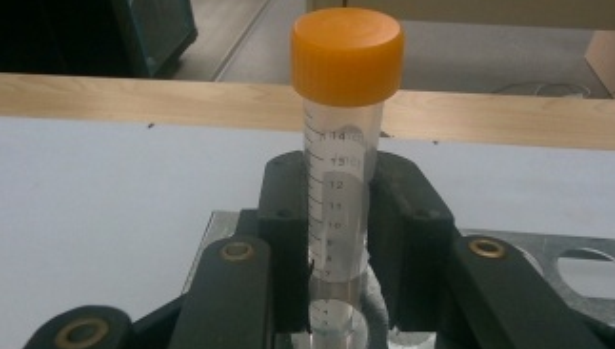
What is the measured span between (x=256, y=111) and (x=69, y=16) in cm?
115.1

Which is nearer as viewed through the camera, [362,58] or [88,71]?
[362,58]

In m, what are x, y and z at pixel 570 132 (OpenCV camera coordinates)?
(0.198, -0.032, 0.312)

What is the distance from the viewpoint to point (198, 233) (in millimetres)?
222

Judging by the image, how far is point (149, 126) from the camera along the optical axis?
0.987 feet

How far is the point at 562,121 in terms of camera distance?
32.4cm

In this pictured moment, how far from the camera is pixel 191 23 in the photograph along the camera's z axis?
188.0cm

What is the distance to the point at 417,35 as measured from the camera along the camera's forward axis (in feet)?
6.677

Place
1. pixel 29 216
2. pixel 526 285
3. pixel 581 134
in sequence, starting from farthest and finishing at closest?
1. pixel 581 134
2. pixel 29 216
3. pixel 526 285

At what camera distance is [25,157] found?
279mm

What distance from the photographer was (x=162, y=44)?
1.628m

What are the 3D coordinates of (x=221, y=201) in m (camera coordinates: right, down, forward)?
(-0.050, 0.016, 0.240)

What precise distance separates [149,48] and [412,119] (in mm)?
1432

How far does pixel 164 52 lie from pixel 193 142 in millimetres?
1514

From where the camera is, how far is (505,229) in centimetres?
21.6

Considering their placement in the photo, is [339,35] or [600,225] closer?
[339,35]

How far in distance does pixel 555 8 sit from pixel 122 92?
1.277 meters

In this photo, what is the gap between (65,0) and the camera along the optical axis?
118.6 cm

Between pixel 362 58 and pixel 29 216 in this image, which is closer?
pixel 362 58

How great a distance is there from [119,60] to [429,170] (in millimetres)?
1378

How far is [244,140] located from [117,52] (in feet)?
4.215

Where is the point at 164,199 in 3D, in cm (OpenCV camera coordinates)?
(-8.4, 1.5, 24.3)

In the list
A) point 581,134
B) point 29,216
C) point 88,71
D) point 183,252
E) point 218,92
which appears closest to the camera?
point 183,252
